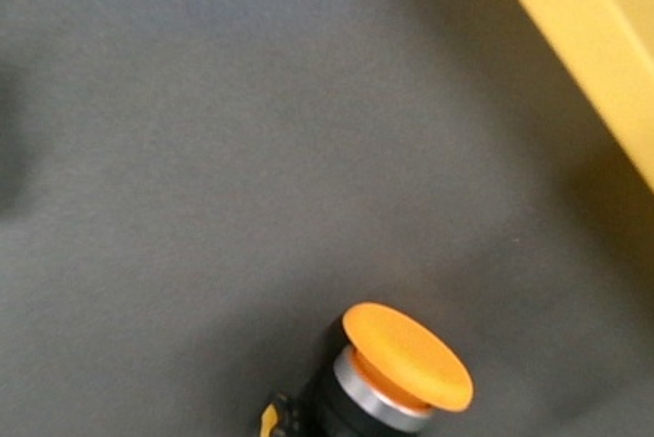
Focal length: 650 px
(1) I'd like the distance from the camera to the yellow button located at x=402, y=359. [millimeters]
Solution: 163 mm
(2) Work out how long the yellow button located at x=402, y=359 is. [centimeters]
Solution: 3.9 cm
